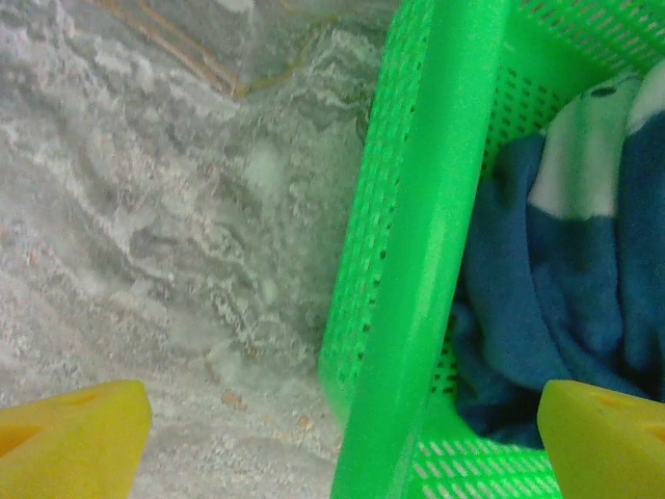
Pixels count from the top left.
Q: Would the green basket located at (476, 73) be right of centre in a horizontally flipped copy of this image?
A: no
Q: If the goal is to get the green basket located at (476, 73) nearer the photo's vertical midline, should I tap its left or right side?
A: right
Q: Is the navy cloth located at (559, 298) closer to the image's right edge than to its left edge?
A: yes
